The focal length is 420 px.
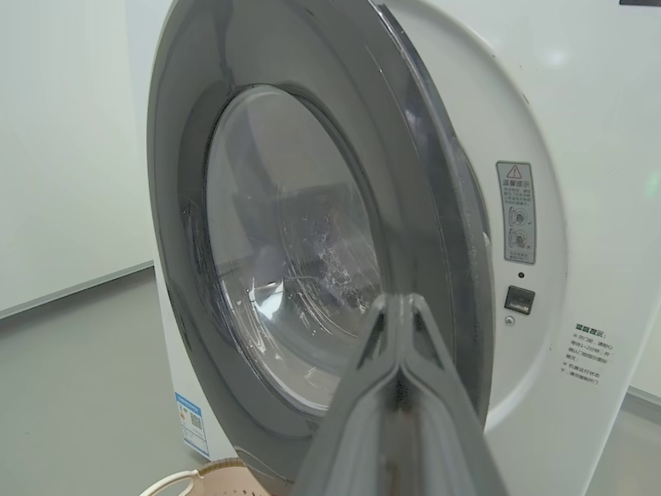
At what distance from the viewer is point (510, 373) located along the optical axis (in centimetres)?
33.7

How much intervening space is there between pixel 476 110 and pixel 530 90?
0.148 ft

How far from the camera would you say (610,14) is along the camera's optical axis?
0.740 ft

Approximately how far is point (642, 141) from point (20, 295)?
47.03 inches

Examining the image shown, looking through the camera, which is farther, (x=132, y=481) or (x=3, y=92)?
(x=3, y=92)

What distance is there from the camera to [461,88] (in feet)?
1.01

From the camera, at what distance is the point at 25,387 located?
92.2 cm

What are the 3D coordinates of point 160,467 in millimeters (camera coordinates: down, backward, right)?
(376, -711, -294)

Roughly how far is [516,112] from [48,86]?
1.02m

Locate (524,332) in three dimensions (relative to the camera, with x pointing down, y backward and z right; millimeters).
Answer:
(68, -324, 158)

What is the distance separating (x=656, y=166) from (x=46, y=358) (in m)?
1.21

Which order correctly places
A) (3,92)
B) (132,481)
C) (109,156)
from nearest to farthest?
(132,481) → (3,92) → (109,156)

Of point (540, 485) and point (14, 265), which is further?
point (14, 265)

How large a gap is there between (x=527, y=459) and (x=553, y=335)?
0.394 feet

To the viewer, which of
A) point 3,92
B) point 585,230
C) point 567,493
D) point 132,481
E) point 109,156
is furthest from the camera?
point 109,156

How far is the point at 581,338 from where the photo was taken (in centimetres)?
28.5

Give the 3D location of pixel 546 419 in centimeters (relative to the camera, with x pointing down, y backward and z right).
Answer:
(14.0, -31.3, 17.7)

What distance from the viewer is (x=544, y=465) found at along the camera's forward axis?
322 millimetres

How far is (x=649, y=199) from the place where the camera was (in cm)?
24.4

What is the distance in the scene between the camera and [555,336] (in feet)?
1.00

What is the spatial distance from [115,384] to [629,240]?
99.2 centimetres

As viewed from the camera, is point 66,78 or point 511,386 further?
point 66,78

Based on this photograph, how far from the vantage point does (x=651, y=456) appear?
691 millimetres
